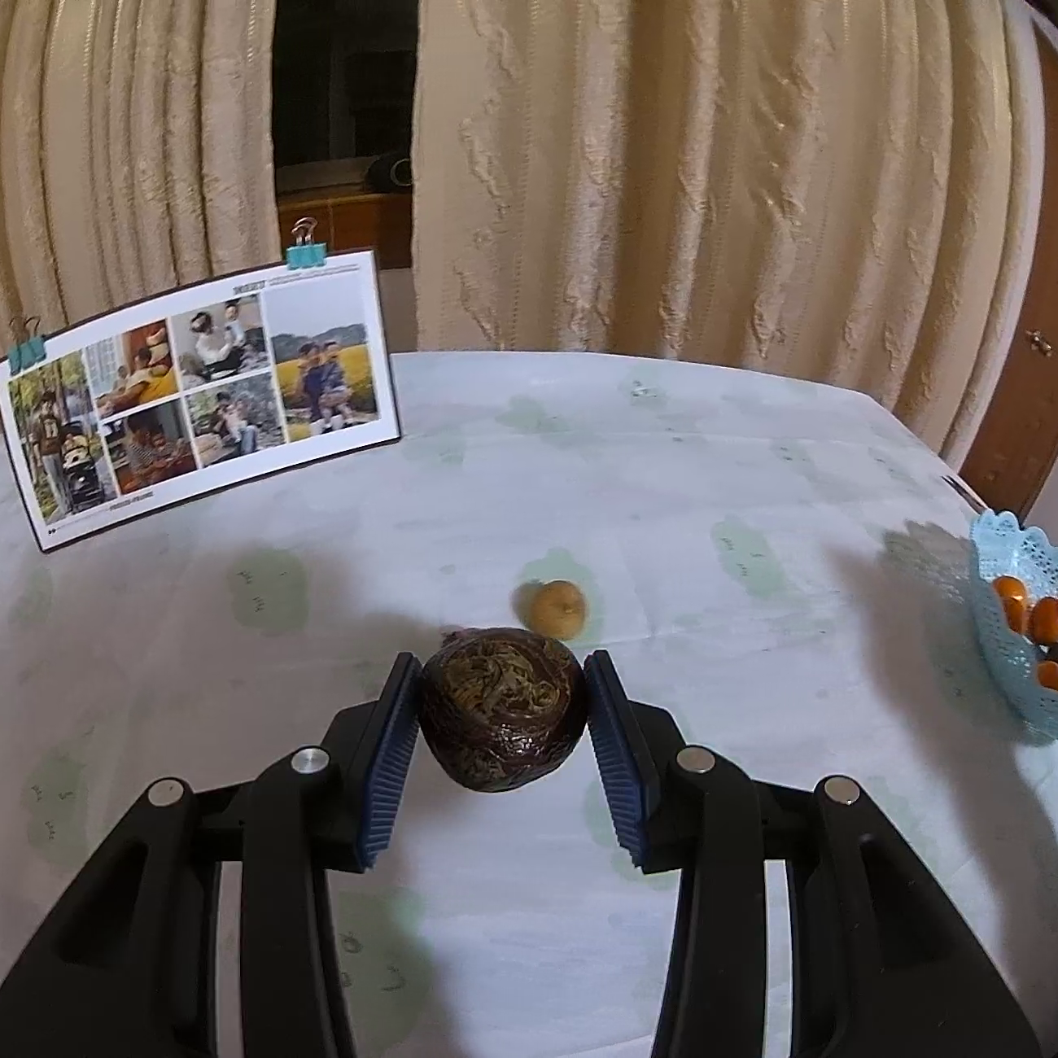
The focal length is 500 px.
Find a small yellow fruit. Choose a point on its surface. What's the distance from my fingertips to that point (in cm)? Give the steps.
Where the fingertips would meet: pixel (502, 668), depth ≈ 13.1 cm
Small yellow fruit: pixel (559, 608), depth ≈ 22.0 cm
Forward = object depth − fingertip depth = 22.0 − 13.1 = 8.9 cm
Right of the fingertips ≈ 2.5 cm
Down from the fingertips ≈ -0.4 cm
Total distance = √(forward² + right² + down²) = √(8.9² + 2.5² + (-0.4)²) = 9.3 cm
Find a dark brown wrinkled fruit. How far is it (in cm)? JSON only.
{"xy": [500, 718], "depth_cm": 9.9}
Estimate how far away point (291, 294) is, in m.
0.283
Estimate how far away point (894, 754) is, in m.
0.173
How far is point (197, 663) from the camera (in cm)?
20.5
